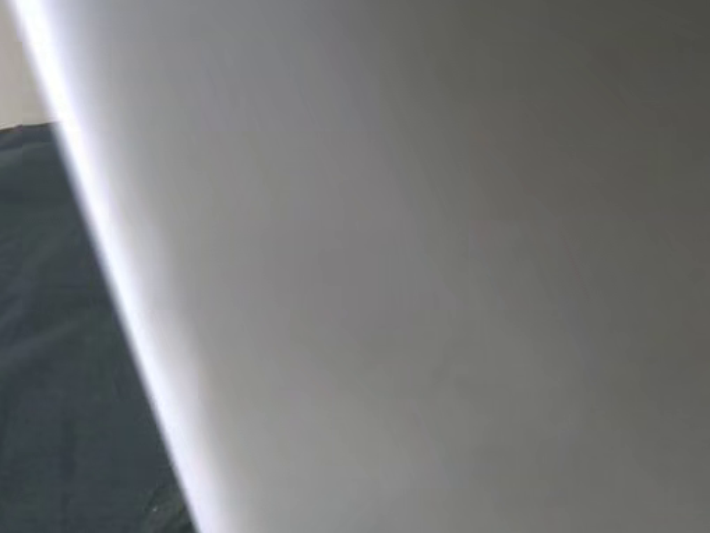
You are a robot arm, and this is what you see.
Looking at this photo, what's the depth of the spot at <590, 23>?
(A) 59 mm (B) 39 mm
-> B
Find the distance between the spot at <590, 23> and the spot at <212, 226>.
(A) 16 mm (B) 33 mm (C) 8 mm
-> B
Measure the spot at <490, 80> to the spot at <546, 251>, straight line. (in mm)
-> 14 mm.
Distance from the spot at <572, 318> to the spot at <183, 151>?
(A) 35 mm (B) 17 mm
-> A
